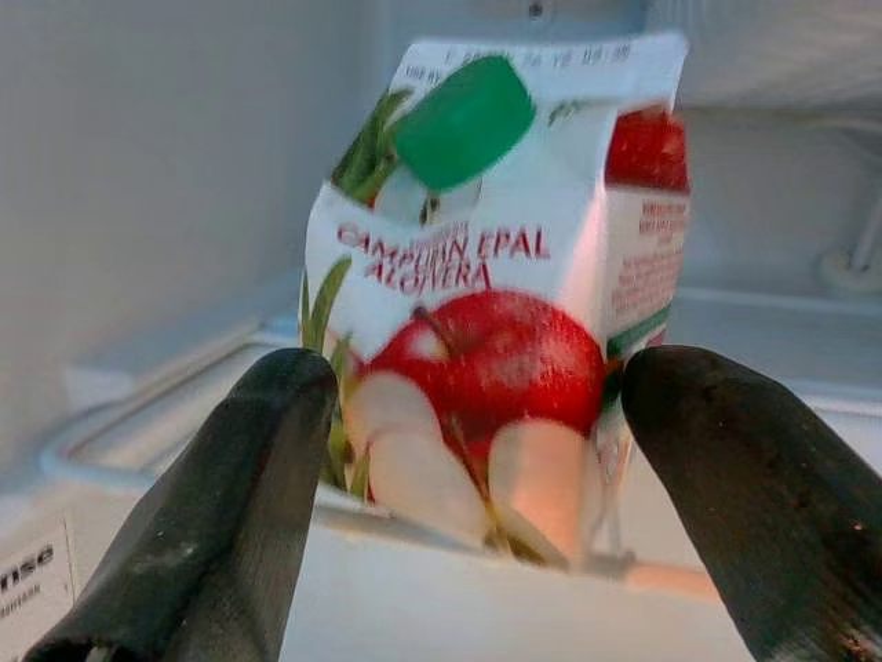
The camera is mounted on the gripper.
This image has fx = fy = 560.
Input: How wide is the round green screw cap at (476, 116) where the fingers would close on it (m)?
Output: 0.027
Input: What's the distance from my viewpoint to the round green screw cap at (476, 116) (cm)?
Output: 10.5
